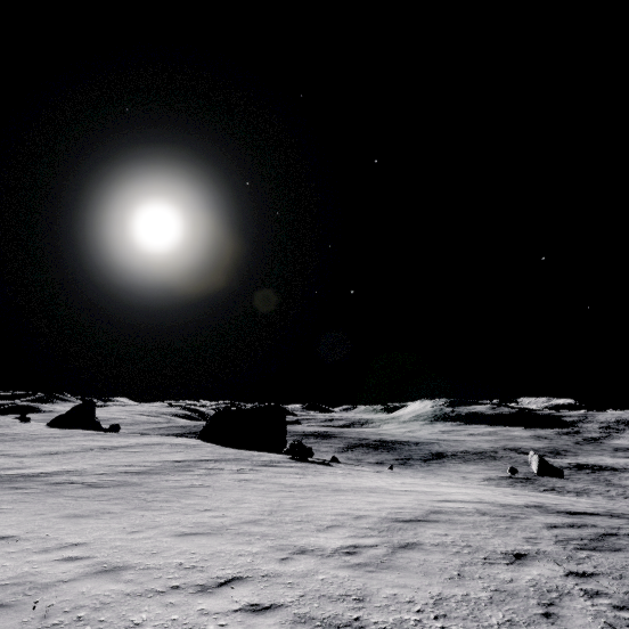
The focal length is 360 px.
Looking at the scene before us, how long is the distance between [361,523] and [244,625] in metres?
5.90

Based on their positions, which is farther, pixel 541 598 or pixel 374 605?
pixel 541 598

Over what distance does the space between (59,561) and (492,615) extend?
23.7 feet

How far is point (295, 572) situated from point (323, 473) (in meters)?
16.3

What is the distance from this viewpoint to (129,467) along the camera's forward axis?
20.6m

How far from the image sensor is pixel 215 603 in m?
4.90

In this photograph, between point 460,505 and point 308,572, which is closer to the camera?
point 308,572

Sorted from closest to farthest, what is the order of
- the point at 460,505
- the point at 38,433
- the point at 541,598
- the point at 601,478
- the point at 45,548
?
the point at 541,598, the point at 45,548, the point at 460,505, the point at 38,433, the point at 601,478

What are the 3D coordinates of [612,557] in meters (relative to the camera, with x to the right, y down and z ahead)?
(6.13, 5.10, 7.81)

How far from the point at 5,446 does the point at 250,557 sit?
38005 mm

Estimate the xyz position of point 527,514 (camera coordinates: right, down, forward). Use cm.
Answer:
(668, 643, 1184)

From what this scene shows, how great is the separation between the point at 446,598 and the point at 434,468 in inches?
2826

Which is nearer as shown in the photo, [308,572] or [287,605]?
[287,605]

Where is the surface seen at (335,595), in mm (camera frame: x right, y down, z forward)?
(287, 4175, 5303)

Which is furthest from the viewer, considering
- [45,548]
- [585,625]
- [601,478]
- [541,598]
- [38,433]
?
[601,478]

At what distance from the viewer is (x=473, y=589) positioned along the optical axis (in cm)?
576

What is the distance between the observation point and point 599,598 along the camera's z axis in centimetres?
573

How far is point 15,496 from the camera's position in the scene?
12.4 metres

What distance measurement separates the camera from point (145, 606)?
186 inches

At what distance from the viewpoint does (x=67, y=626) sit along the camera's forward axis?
13.9ft

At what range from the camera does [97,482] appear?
1547cm

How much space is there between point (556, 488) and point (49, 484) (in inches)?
2695

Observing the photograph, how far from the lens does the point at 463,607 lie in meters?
5.13
